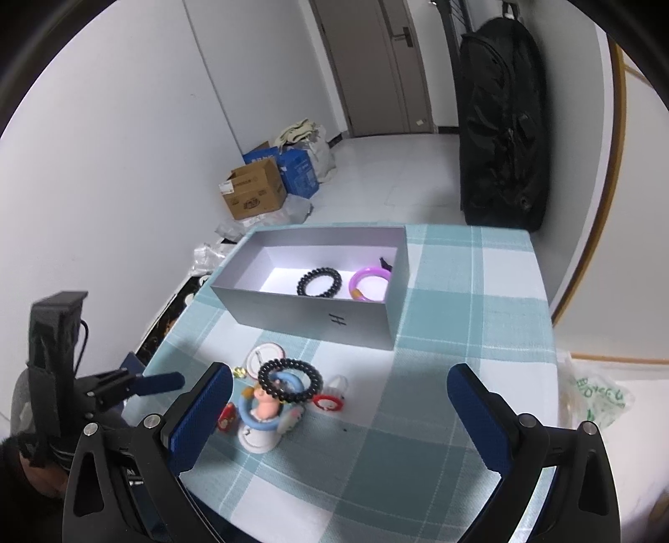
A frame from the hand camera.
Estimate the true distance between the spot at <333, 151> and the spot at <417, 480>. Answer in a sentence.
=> The direct distance between the spot at <333, 151> and the spot at <417, 480> works out to 92.7 inches.
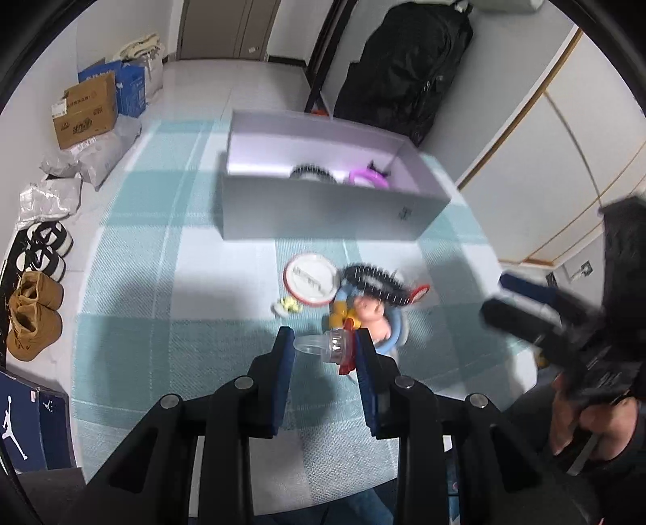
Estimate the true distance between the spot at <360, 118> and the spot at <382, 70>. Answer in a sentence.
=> The direct distance between the spot at <360, 118> and the spot at <382, 70> works out to 5.1 inches.
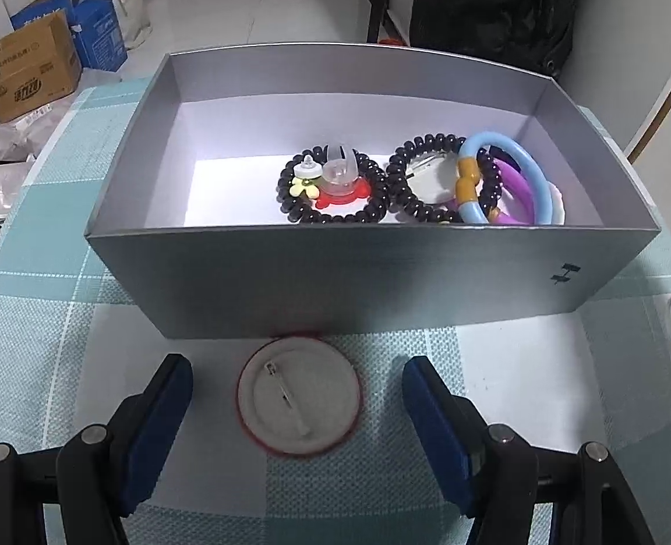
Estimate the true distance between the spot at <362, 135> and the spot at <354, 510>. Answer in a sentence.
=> The direct distance between the spot at <362, 135> and the spot at <354, 510> works out to 6.2 inches.
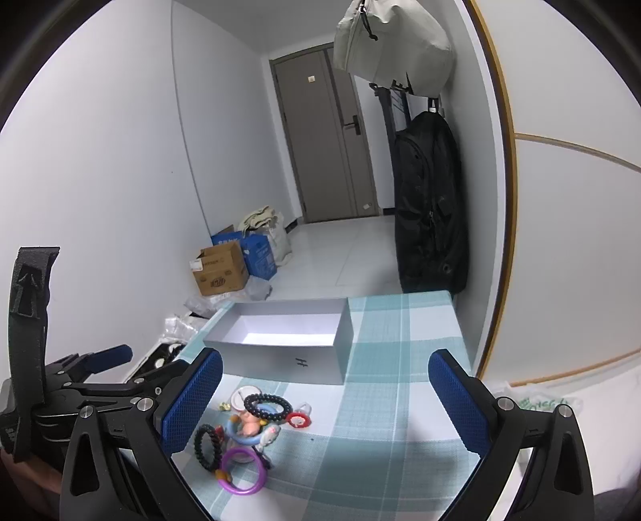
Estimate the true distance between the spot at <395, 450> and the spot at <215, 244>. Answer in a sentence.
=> The direct distance between the spot at <395, 450> and the spot at <215, 244> works out to 59.2 inches.
